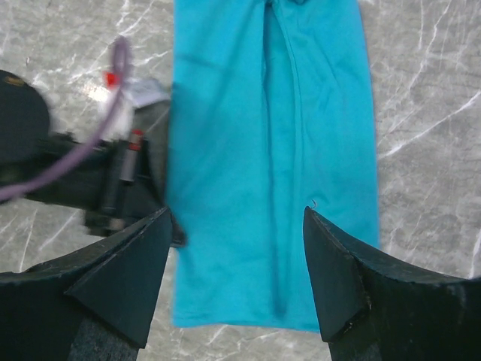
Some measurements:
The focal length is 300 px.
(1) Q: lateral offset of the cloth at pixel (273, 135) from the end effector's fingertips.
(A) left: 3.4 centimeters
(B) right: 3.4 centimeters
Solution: (B)
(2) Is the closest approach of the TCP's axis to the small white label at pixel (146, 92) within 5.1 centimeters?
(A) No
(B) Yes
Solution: (A)
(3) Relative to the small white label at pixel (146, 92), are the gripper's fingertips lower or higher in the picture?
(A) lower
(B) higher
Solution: (A)
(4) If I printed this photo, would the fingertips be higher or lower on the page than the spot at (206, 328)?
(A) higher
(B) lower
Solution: (A)
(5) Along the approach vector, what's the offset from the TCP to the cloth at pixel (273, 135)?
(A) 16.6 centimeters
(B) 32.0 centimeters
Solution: (A)
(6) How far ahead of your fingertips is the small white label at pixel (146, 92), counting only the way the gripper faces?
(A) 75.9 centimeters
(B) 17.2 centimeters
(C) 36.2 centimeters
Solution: (B)
